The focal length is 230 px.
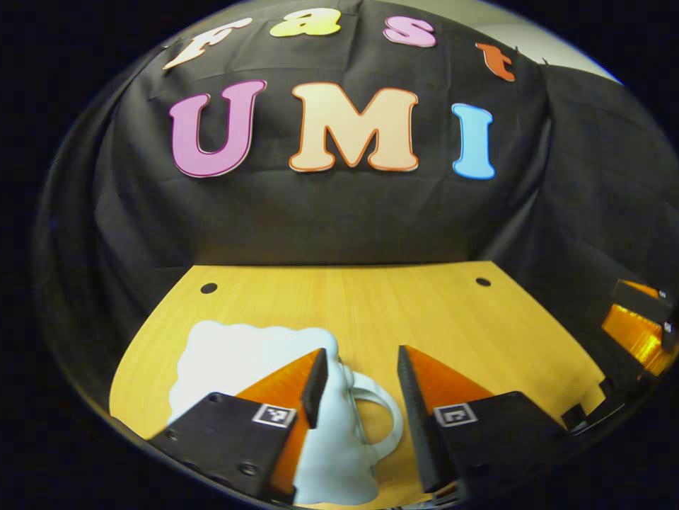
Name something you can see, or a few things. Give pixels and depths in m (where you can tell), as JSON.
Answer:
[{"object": "suitcase", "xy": [232, 363]}, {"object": "wooden table", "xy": [407, 312], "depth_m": 0.448}]

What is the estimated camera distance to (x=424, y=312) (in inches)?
17.49

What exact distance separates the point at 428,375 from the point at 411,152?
58.3cm

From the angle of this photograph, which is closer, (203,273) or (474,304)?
(474,304)

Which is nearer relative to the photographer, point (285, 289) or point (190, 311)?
point (190, 311)

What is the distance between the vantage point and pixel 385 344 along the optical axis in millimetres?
358

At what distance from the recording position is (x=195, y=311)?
1.361 feet

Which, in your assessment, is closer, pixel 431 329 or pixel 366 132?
pixel 431 329

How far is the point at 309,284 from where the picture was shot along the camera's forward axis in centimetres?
55.7

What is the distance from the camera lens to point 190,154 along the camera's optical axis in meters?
0.460

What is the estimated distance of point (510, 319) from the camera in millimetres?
382

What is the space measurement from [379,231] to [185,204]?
58.8 centimetres

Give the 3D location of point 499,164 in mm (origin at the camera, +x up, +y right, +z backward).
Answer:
(330, 492, -526)

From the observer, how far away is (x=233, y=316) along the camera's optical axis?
1.349 ft

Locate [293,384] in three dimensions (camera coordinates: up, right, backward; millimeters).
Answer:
(-68, -23, -89)

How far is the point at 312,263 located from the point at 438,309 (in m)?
0.388

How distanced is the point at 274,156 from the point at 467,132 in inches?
21.16

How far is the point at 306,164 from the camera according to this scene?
516 millimetres
